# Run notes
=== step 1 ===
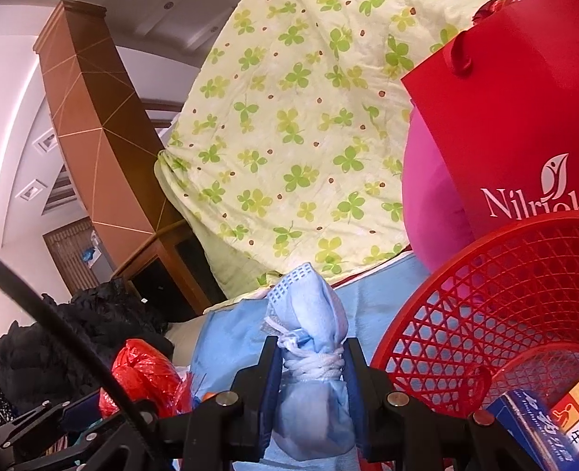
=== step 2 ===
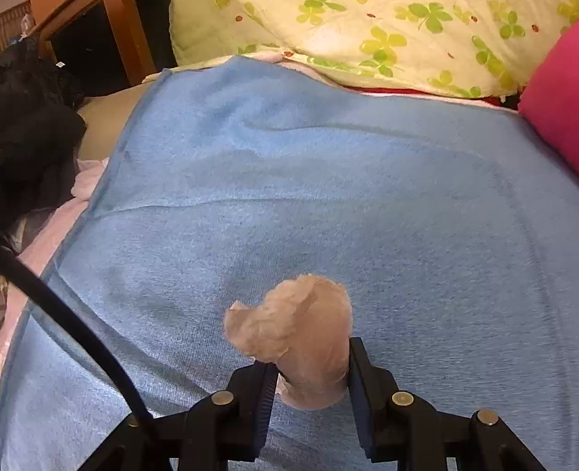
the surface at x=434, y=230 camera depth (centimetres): 21.1
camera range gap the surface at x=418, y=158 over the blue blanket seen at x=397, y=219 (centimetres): 5.6
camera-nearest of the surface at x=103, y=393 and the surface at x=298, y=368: surface at x=298, y=368
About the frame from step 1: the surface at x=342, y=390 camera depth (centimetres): 9.5
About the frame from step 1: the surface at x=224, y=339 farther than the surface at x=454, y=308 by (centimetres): 53.8
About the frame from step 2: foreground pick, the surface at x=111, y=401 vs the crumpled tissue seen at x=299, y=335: crumpled tissue seen at x=299, y=335
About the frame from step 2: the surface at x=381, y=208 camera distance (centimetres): 23.6
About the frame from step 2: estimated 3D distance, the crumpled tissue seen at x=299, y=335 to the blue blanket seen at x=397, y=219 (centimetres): 16.4
